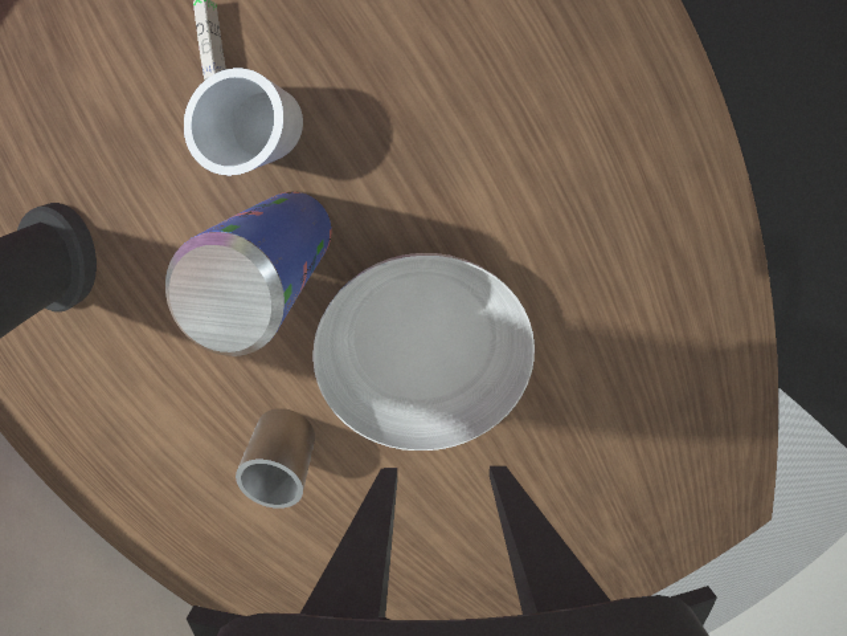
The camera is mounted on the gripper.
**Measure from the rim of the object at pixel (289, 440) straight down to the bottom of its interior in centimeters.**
6

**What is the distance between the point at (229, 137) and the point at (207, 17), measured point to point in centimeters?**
8

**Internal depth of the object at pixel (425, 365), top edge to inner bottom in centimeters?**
3

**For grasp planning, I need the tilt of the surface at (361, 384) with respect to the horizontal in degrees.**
37

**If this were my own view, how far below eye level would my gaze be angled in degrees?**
66

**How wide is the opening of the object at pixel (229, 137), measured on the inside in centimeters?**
5

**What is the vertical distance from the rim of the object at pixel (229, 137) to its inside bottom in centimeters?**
5

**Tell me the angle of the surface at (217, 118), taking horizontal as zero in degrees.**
87

